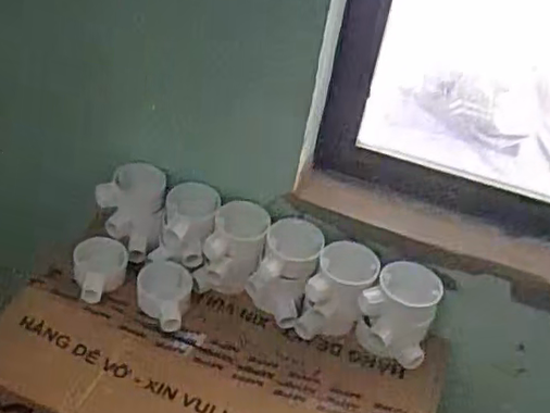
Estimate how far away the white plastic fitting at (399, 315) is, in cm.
73.9
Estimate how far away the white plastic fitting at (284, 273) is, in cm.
78.8
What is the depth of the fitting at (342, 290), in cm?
76.4
